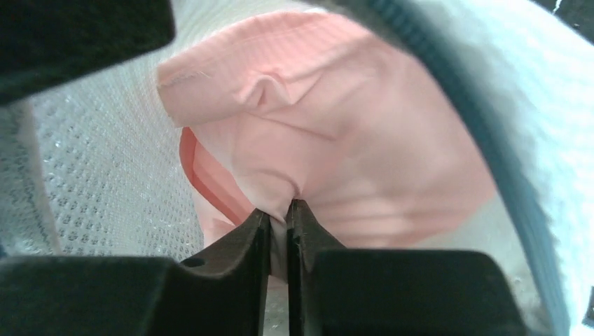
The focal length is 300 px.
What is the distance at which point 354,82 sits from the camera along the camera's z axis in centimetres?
14.2

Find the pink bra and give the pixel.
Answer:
[336,140]

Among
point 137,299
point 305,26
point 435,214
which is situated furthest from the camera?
point 435,214

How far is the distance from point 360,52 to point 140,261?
0.132 metres

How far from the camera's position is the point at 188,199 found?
156mm

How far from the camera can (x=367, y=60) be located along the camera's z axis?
0.141 meters

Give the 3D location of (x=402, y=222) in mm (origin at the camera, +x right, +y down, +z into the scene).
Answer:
(55, 27, 158)

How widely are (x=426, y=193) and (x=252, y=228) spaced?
0.098 m

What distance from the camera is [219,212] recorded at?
0.157 metres

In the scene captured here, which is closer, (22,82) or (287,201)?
(22,82)

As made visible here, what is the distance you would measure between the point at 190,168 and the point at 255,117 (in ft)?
0.146

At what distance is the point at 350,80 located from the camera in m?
0.142

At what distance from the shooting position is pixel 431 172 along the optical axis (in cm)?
15.2

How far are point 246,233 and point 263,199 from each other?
39 mm

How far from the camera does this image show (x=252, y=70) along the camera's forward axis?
136 millimetres

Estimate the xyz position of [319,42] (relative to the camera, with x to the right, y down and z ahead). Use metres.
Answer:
(0.010, -0.058, 0.136)

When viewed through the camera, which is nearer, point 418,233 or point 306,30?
point 306,30

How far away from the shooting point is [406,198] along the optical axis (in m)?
0.157
